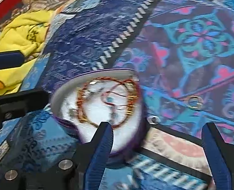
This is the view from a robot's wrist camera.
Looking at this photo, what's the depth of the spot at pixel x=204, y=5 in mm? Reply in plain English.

It's roughly 278 millimetres from the lens.

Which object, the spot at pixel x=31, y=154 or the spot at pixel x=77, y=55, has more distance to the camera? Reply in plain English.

The farther one is the spot at pixel x=77, y=55.

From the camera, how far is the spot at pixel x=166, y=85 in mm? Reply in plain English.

About 231 millimetres.

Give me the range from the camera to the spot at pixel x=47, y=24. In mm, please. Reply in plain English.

The camera is 533 millimetres from the spot at pixel x=47, y=24.

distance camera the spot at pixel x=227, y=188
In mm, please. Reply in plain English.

I'd estimate 63 millimetres.

